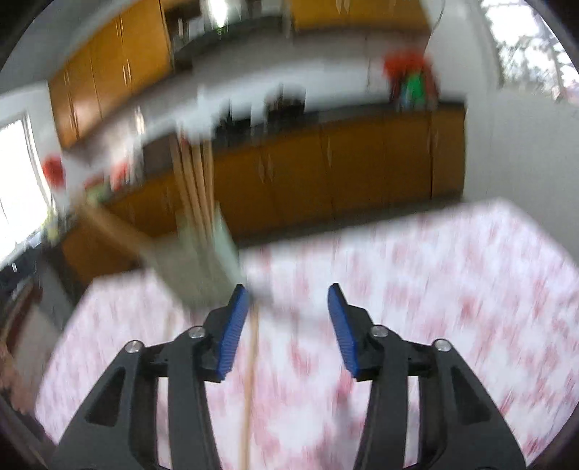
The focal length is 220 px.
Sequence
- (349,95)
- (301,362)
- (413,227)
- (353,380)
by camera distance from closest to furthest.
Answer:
(353,380) → (301,362) → (413,227) → (349,95)

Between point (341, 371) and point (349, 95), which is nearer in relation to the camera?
point (341, 371)

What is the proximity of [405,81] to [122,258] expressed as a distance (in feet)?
9.460

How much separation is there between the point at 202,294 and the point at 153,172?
1.485 metres

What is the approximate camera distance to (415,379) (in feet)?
0.572

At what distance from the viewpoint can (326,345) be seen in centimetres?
24.9

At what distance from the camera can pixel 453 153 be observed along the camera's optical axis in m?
1.227

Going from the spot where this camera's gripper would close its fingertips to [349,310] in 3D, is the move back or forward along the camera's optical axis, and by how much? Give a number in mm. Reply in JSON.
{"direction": "back", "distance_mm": 34}

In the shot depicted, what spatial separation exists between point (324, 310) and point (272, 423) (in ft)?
0.561

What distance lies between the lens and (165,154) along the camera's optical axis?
1698 mm

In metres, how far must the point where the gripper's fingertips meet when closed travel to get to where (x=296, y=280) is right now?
0.233

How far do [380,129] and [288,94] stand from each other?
63.7cm

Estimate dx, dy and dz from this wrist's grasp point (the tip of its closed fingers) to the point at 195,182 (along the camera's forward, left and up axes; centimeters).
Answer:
(6.9, 9.0, 8.8)

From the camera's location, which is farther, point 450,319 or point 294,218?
point 294,218

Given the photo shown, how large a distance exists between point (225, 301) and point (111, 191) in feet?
6.899

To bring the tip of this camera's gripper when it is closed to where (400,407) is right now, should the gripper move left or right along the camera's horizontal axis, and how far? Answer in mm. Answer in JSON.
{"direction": "right", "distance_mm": 31}

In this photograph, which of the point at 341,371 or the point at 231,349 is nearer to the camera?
the point at 231,349

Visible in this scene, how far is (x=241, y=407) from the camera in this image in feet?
0.640

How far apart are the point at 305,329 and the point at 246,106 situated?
5.935ft

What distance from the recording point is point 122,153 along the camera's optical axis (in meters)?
1.713

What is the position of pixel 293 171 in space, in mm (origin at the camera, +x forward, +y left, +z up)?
(1347, -35, 402)

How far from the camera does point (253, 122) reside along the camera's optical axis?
5.188 ft

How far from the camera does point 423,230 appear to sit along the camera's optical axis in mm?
382

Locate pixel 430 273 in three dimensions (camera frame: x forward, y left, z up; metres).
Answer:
(0.292, -0.222, -0.059)

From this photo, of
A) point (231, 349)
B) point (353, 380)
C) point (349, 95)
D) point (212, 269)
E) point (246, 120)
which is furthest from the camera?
point (349, 95)

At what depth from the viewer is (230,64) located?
1.382m

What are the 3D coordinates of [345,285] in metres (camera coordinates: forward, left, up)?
(0.325, -0.088, -0.075)
